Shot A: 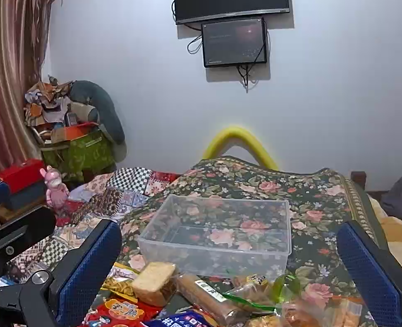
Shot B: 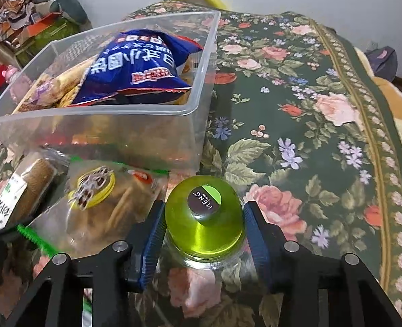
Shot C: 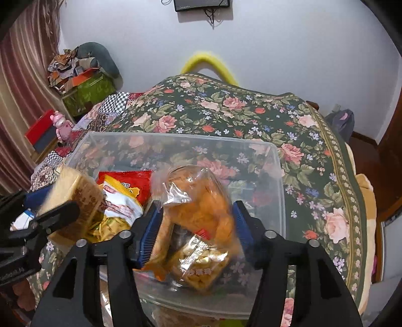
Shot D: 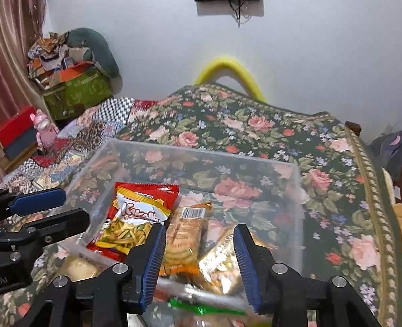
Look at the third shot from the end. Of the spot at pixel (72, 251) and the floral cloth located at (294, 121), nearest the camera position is the spot at pixel (72, 251).
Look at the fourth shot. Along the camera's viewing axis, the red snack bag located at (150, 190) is 26.6 cm out.
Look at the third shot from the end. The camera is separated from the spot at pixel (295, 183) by 14.5 cm.
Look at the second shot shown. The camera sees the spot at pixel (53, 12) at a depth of 93.3 cm.
